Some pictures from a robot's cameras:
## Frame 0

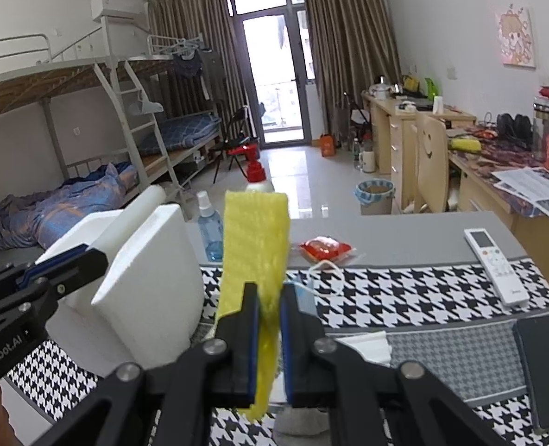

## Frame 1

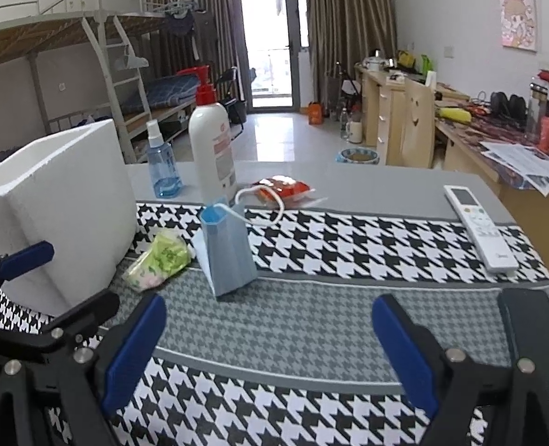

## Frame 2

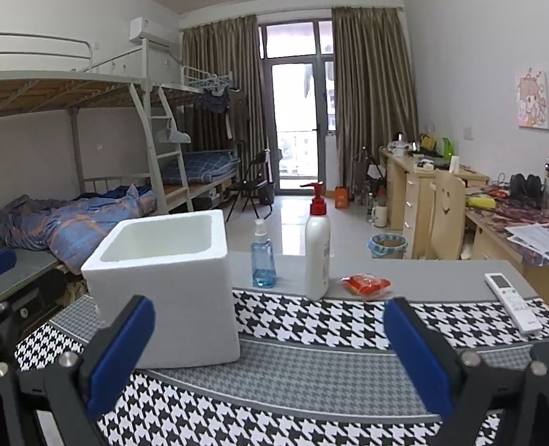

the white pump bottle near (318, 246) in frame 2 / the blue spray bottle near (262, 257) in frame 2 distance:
11.7 cm
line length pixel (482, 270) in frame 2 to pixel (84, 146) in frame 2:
310.8 cm
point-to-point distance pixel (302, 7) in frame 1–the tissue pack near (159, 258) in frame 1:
395.8 cm
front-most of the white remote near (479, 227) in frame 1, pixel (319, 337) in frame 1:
Pixel (319, 337) in frame 1
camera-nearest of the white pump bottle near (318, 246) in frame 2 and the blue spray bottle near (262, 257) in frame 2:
The white pump bottle
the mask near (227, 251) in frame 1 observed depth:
24.1 cm
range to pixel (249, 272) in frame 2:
58.1 cm
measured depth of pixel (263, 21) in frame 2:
342.3 cm
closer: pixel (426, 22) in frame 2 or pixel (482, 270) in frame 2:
Pixel (482, 270) in frame 2
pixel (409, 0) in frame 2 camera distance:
256.8 cm
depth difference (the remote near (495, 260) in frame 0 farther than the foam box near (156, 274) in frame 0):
6.3 cm
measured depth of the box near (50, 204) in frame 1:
19.1 cm
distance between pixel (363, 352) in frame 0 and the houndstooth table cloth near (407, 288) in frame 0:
13.6 cm
